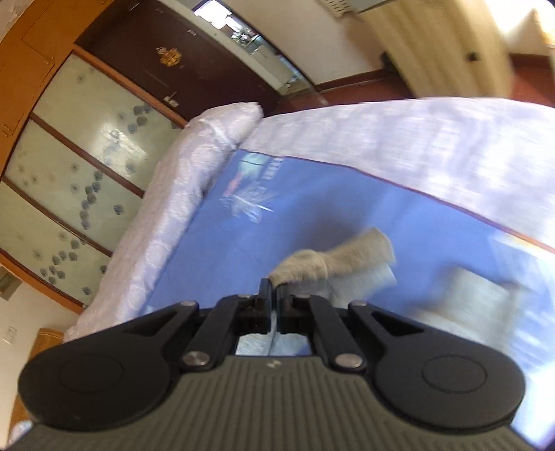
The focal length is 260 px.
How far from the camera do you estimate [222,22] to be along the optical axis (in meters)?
2.085

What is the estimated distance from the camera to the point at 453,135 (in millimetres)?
259

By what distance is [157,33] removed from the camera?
178.1 centimetres

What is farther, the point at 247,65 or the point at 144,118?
the point at 247,65

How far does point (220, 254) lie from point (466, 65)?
3.137 feet

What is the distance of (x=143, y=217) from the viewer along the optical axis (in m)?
1.167

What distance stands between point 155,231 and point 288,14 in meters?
1.472

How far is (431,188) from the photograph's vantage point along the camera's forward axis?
258 millimetres

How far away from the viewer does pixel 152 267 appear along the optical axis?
2.709ft

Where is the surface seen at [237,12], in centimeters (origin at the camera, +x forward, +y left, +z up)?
(145.2, 25.7, 152.3)

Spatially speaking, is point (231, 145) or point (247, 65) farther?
point (247, 65)

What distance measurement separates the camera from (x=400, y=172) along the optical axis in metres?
0.307

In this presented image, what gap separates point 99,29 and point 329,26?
1941 millimetres

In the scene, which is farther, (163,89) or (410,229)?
(163,89)

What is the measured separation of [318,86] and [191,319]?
6.894ft

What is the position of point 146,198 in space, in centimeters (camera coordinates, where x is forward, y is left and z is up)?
(133.0, 70.1, 12.2)

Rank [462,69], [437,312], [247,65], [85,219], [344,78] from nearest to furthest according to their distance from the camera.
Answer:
[437,312]
[462,69]
[344,78]
[85,219]
[247,65]

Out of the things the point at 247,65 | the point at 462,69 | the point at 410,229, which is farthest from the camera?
the point at 247,65

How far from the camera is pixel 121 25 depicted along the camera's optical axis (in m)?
1.554

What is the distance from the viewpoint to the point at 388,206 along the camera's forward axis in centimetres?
29.8

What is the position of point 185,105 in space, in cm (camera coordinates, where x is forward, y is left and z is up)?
(207.3, 77.7, 102.1)

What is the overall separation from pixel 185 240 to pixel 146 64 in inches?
76.98

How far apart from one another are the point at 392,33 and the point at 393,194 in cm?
76.9
